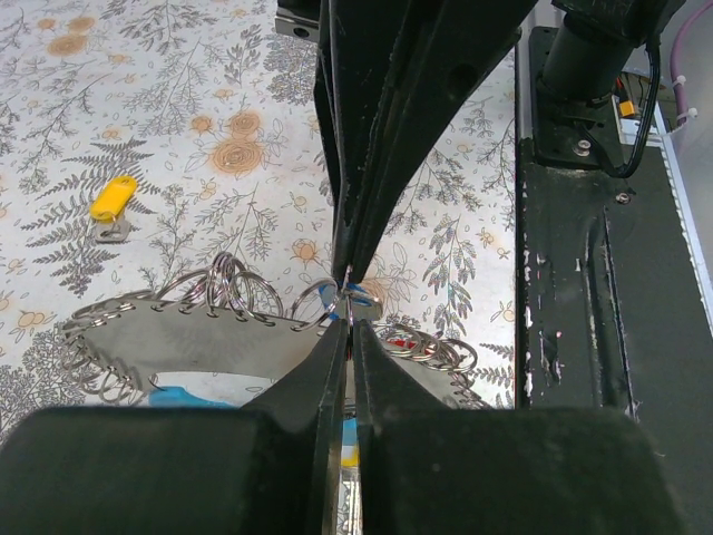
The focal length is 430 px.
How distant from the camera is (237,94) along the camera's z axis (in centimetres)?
41.0

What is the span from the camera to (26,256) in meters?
0.314

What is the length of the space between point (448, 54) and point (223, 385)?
0.226m

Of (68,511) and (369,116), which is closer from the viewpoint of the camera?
(68,511)

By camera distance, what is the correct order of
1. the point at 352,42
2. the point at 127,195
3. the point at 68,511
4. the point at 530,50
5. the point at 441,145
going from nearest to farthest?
the point at 68,511 < the point at 352,42 < the point at 127,195 < the point at 441,145 < the point at 530,50

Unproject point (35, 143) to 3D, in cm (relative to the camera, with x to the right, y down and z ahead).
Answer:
(-28.5, -11.4, 37.6)

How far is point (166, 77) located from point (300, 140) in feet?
0.547

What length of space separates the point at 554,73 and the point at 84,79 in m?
0.447

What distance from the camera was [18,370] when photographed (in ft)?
0.884

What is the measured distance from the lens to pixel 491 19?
9.8 centimetres

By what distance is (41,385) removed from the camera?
265 mm

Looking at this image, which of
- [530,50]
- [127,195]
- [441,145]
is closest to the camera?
[127,195]

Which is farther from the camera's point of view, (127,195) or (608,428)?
(127,195)

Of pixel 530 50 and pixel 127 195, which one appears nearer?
pixel 127 195

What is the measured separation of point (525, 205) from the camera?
337 mm

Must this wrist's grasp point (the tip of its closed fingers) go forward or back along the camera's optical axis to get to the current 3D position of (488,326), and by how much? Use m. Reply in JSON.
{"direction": "forward", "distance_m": 0.136}

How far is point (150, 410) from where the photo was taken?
0.035 metres

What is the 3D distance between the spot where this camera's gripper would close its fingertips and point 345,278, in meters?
0.018

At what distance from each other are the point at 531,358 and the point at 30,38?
22.98 inches

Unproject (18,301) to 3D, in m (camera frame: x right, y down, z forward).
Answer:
(-0.235, 0.020, 0.295)

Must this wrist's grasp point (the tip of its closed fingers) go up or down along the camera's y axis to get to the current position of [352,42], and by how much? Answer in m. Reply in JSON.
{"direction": "up", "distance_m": 0.075}

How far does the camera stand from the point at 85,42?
0.456 m

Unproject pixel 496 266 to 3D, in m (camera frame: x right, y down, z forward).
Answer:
(0.098, -0.004, 0.309)

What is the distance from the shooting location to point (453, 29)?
0.100 metres

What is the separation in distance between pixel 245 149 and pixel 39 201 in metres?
0.167

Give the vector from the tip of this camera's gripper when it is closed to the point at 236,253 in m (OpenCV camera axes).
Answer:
(-0.085, -0.033, 0.166)

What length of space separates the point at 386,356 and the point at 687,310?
10.92 inches
